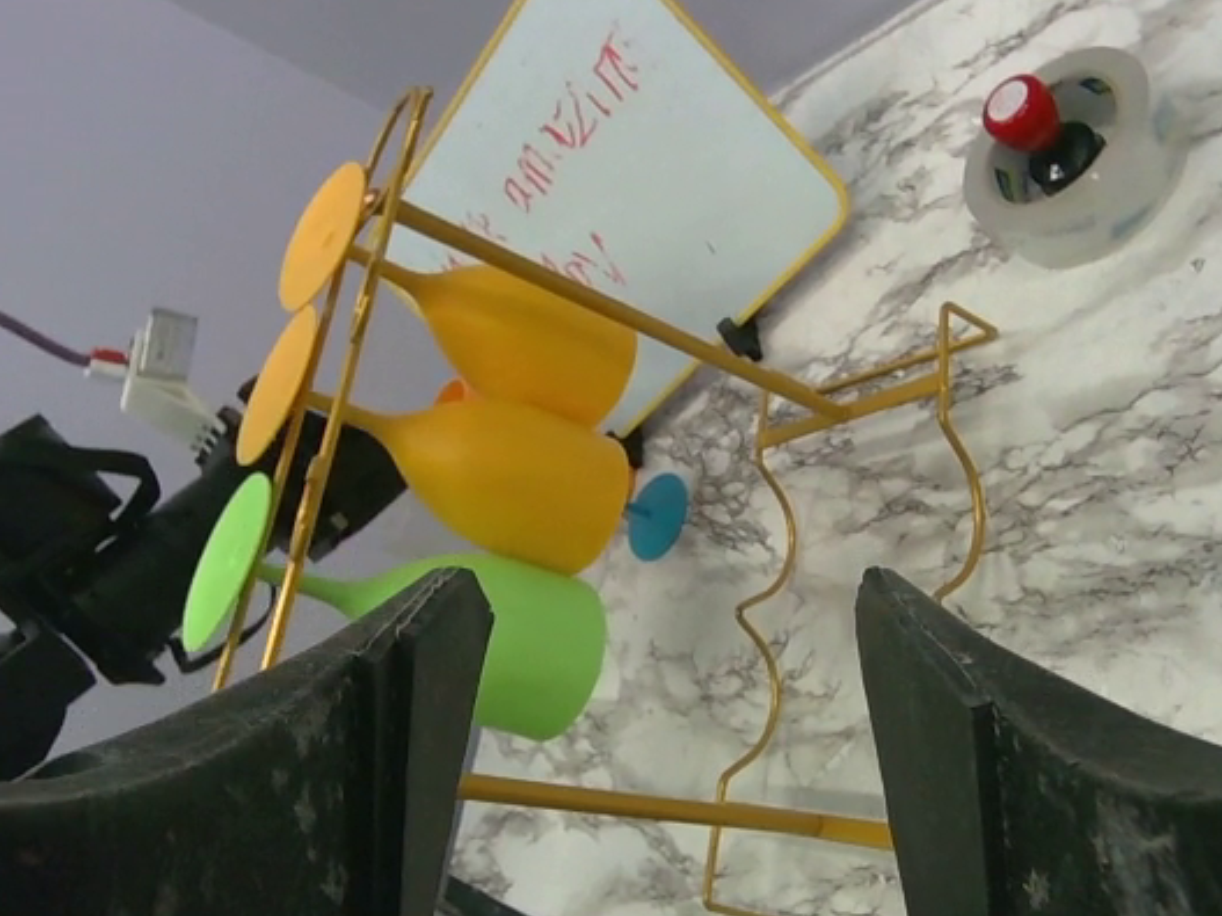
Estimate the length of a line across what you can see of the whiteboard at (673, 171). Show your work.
Physical size ≈ 28.5 cm
Edge pixels: (486, 51), (807, 258)
Size in pixels = √((807 - 486)² + (258 - 51)²) = 382 px
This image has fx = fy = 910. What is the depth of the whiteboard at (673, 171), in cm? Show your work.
Depth = focal length · physical size / size in pixels = 910 · 28.5 / 382 = 67.9 cm
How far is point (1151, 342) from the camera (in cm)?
45.3
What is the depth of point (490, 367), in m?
0.467
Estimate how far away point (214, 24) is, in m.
0.844
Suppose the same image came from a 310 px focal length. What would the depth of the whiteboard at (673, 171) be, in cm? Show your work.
Depth = focal length · physical size / size in pixels = 310 · 28.5 / 382 = 23.1 cm
